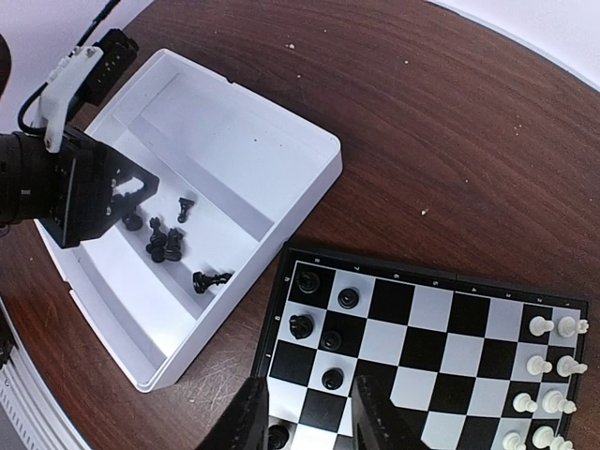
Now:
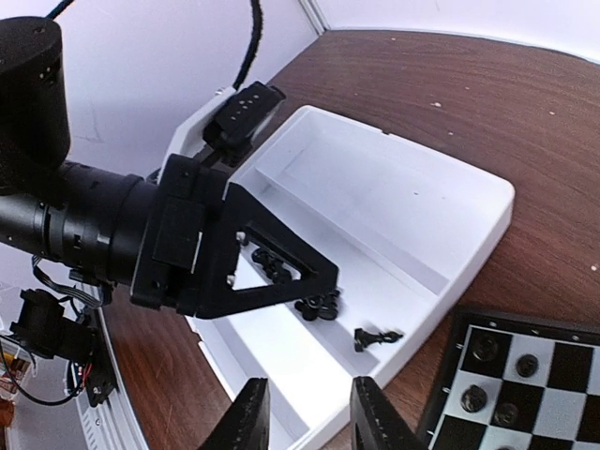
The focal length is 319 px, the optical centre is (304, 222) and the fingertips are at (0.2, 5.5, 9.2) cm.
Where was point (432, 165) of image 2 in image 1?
[272, 113]
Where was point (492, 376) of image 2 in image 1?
[317, 306]
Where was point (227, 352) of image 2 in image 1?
[97, 297]
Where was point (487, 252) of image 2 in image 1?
[318, 195]
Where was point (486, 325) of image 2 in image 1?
[311, 261]
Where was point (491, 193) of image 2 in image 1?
[322, 143]
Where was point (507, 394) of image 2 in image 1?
[331, 322]
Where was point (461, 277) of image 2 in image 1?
[285, 222]
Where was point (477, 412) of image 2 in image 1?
[305, 338]
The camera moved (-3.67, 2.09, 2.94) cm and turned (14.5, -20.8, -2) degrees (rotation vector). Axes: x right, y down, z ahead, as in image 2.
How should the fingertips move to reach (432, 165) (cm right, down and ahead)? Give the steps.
Match in image 1: (272, 113)
Lens distortion: too large to triangulate
Estimated depth ≈ 26.9 cm
Right of the camera ≈ 11.6 cm
Down from the camera ≈ -5.2 cm
Offset = (right, down, depth) − fingertips = (11.6, -5.2, 26.9) − (0.2, 5.5, 9.2) = (11.4, -10.7, 17.7) cm
Would closing now pinch that exact spot? no
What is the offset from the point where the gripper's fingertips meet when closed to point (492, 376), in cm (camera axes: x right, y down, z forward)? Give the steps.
Match in image 1: (317, 306)
Lens distortion: too large to triangulate
Estimated depth ≈ 16.8 cm
Right of the camera ≈ 12.4 cm
Down from the camera ≈ 10.1 cm
Offset = (right, down, depth) − fingertips = (12.4, 10.1, 16.8) − (0.2, 5.5, 9.2) = (12.2, 4.6, 7.6) cm
Would closing now pinch that exact spot? no
